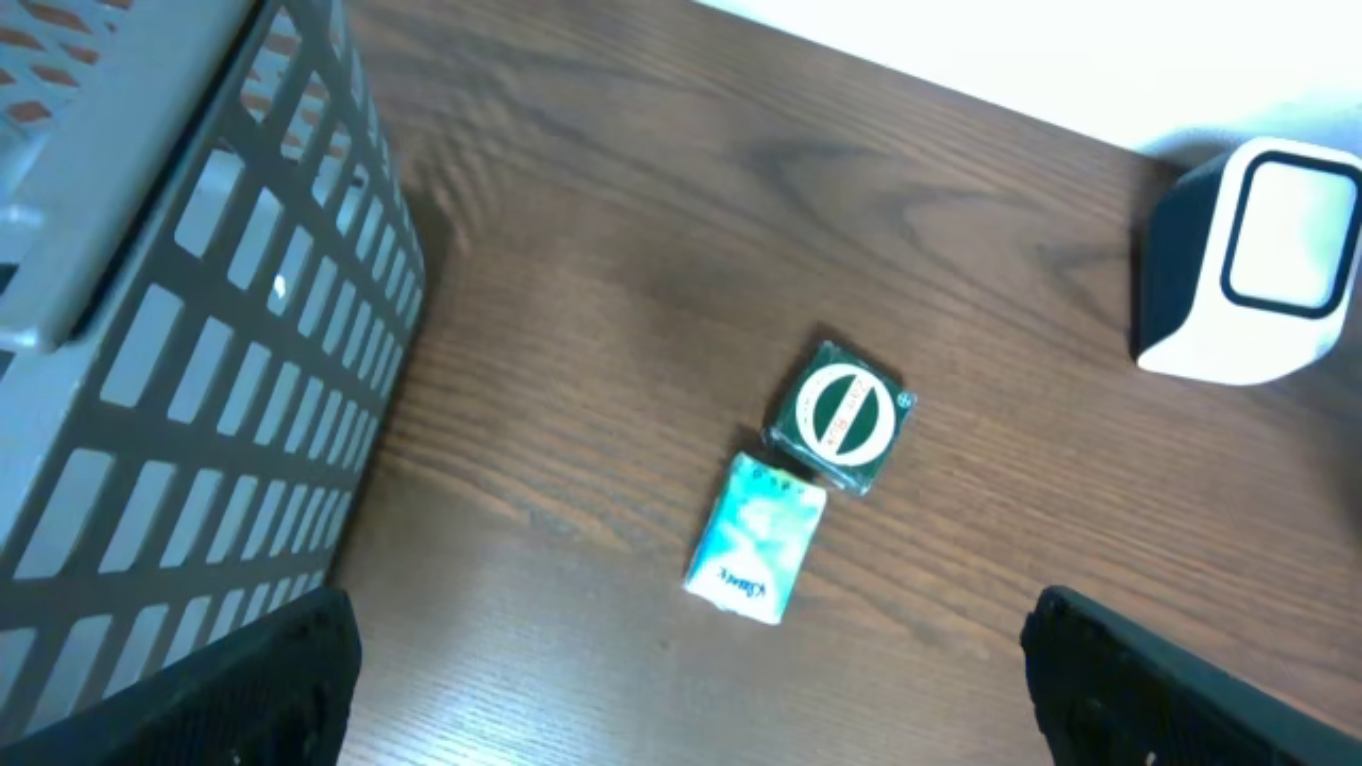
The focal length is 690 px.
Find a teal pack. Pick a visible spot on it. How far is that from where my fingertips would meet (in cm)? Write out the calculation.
Where the fingertips would meet: pixel (679, 628), depth ≈ 9.5 cm
Teal pack: pixel (769, 507), depth ≈ 35.5 cm
Ahead = object depth - fingertip depth = 35.5 - 9.5 = 26.0 cm
Right of the fingertips ≈ 4.3 cm
Down from the fingertips ≈ 3.0 cm
Distance = √(ahead² + right² + down²) = √(26.0² + 4.3² + 3.0²) = 26.5 cm
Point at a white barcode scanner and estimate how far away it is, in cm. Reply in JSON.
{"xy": [1250, 243], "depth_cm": 37.1}
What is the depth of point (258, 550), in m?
0.243
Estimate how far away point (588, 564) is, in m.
0.371
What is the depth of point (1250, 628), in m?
0.402
